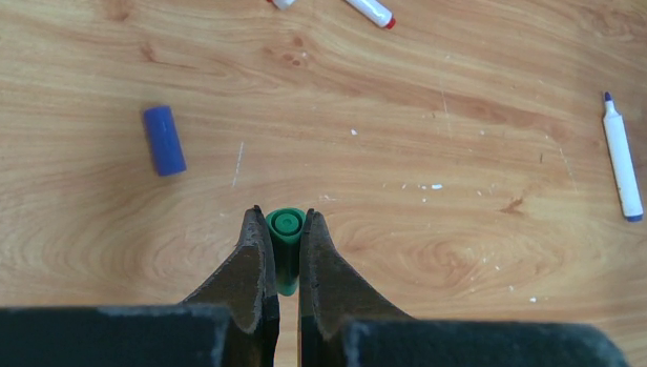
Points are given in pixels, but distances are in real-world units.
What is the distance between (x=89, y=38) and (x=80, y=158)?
0.05m

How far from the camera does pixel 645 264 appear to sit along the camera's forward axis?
1.376 ft

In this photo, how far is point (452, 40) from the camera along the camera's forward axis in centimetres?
29.5

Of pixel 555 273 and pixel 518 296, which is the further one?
pixel 555 273

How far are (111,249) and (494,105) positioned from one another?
0.26 m

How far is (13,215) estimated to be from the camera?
0.17 meters

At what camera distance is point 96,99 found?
0.19 metres

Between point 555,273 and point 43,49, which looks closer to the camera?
point 43,49

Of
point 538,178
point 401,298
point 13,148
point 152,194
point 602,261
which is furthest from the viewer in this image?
point 602,261

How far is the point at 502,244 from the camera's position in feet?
1.06

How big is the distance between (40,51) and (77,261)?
0.292ft

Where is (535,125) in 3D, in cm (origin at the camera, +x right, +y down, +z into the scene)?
(15.4, -4.2, 33.9)

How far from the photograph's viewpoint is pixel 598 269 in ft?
1.25

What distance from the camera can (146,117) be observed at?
0.19m

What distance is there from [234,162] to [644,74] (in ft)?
1.29

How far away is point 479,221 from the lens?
1.019ft

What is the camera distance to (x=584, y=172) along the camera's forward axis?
0.37 metres

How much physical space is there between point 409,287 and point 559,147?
17.3cm

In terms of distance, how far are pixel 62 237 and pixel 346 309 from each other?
15.6 cm

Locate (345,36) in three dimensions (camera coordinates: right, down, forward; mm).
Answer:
(12, -83, 253)

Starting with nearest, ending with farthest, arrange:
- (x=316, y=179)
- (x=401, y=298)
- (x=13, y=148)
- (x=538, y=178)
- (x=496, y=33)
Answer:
(x=13, y=148) < (x=316, y=179) < (x=401, y=298) < (x=496, y=33) < (x=538, y=178)

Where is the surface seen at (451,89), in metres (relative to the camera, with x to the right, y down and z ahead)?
(0.081, -0.060, 0.295)

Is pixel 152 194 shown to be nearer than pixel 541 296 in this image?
Yes
